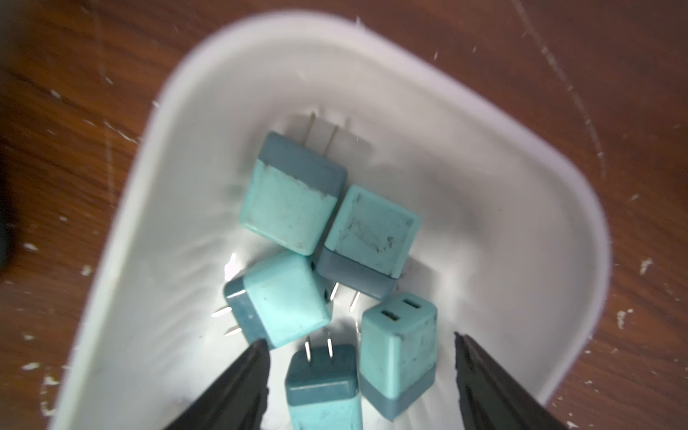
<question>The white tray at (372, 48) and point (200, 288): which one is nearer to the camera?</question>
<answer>the white tray at (372, 48)</answer>
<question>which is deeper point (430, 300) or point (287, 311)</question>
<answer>point (430, 300)</answer>
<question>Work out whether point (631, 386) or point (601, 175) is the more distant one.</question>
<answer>point (631, 386)</answer>
